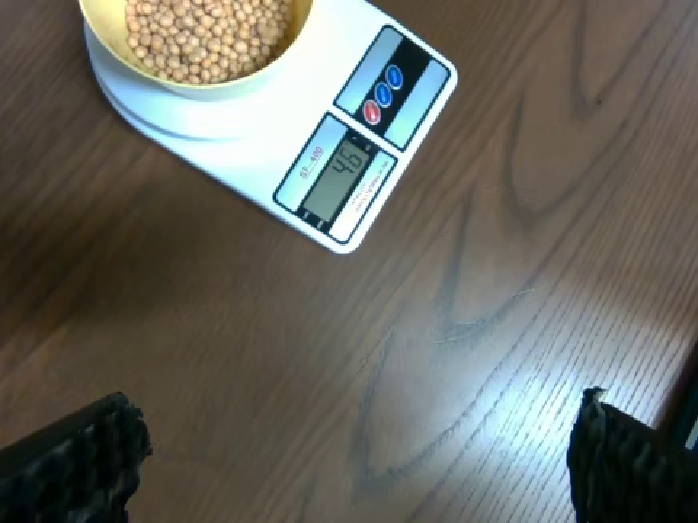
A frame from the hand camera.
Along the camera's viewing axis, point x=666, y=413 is 32.4 cm out.
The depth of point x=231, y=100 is 28.2 cm.
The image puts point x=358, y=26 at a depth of 30.8 cm.
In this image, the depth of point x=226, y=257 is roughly 31.1 cm.
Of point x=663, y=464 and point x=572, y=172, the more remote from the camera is point x=572, y=172.
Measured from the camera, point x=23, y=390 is 29.4 cm away.
